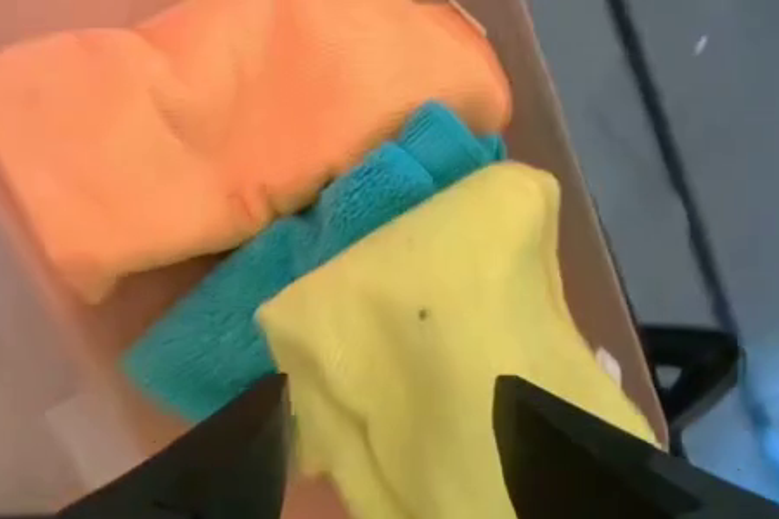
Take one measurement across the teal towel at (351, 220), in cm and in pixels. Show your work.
True size: about 13.5 cm
Edge pixels: (156, 400), (461, 121)
Apparent size = sqrt((461 - 156)^2 + (400 - 121)^2) = 413 px
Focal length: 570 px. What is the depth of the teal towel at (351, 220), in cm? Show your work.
Distance = focal length * true size / apparent size = 570 * 13.5 / 413 = 18.6 cm
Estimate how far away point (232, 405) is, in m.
0.090
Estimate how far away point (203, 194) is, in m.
0.185
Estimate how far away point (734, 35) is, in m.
1.446
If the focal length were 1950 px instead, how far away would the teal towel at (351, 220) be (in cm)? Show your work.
Distance = focal length * true size / apparent size = 1950 * 13.5 / 413 = 63.7 cm
